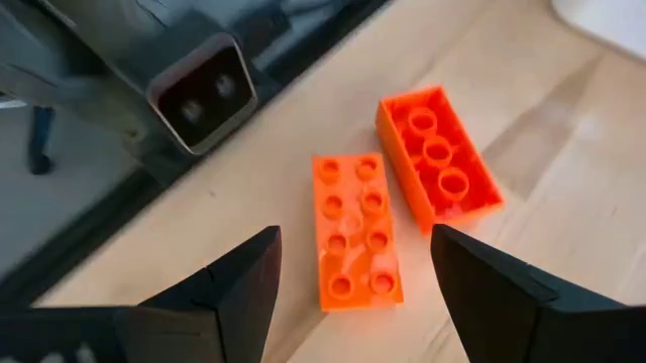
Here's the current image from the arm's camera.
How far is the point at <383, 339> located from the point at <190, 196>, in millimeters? The distance is about 110 mm.
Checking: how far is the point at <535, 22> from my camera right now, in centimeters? 21.6 cm, roughly.
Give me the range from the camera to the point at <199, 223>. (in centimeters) Looks like 15.4 cm.
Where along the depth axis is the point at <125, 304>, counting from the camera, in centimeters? Close to 13.8 cm.
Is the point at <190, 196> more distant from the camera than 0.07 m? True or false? true
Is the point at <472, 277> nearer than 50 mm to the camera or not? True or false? false
